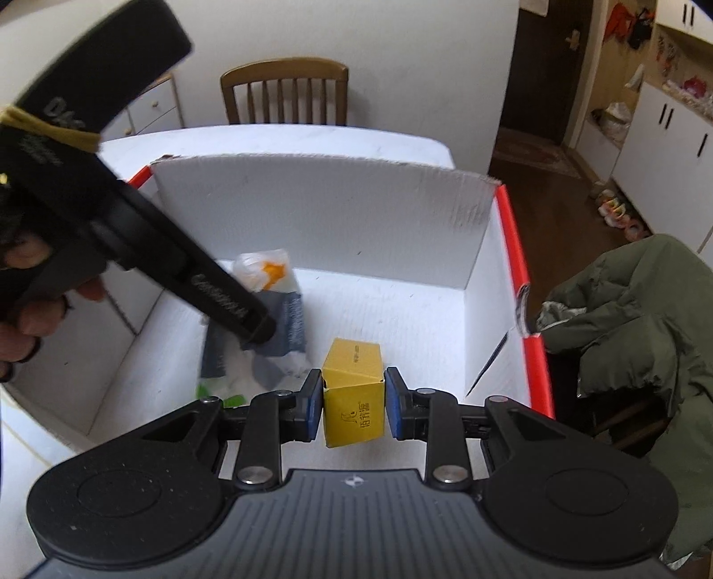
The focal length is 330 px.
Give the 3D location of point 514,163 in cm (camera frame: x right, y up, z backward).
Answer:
(111.7, 92.8, -199.2)

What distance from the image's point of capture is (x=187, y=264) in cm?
9.9

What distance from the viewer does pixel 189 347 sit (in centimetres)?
23.6

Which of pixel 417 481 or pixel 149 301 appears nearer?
pixel 417 481

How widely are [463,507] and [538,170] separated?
8.164ft

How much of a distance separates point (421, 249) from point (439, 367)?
90mm

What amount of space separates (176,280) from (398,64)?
1159 mm

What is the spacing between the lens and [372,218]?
0.239m

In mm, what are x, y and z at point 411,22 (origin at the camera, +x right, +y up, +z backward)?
(191, 891, -796)

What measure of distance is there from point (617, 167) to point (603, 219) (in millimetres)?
450

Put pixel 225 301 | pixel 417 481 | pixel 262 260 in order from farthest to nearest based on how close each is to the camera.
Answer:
pixel 262 260, pixel 225 301, pixel 417 481

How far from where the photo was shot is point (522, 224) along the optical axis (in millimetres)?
1548

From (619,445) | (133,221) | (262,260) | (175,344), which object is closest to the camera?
(133,221)

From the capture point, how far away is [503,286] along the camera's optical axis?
163 mm

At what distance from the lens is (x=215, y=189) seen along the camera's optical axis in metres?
0.239

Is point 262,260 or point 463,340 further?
point 463,340

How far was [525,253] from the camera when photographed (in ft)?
4.614

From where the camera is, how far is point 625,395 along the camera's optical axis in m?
0.417

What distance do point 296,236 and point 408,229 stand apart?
90 mm

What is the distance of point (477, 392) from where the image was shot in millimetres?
183

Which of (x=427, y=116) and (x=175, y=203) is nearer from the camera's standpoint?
(x=175, y=203)

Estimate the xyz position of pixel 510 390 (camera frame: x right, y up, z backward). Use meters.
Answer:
(0.070, -0.042, -0.133)

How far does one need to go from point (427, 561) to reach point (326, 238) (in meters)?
0.242
